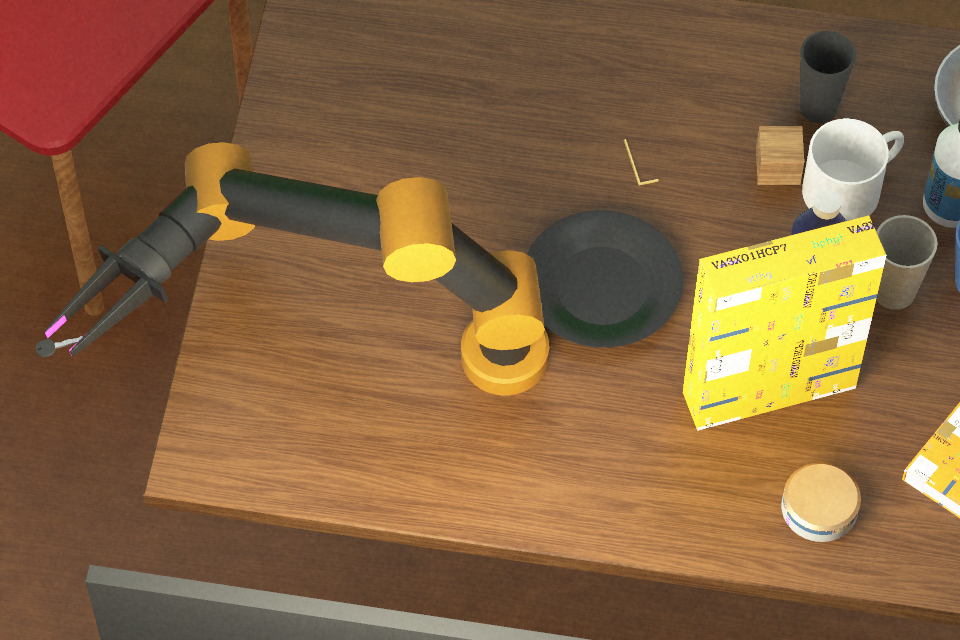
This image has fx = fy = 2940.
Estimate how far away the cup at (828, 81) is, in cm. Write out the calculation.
True size ≈ 11.2 cm
Edges: (828, 31), (828, 120)
Size in the image = 120 − 31 = 89 px
Distance = focal length × true size ÷ size in the image = 2940 × 11.2 ÷ 89 = 370.0 cm
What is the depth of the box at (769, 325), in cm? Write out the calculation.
True size ≈ 21.3 cm
Edges: (688, 347), (875, 298)
Size in the image = √((875 − 688)² + (347 − 298)²) = 193 px
Distance = focal length × true size ÷ size in the image = 2940 × 21.3 ÷ 193 = 324.5 cm
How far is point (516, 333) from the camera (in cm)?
323.4
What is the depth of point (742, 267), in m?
3.086
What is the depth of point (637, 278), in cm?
341.4
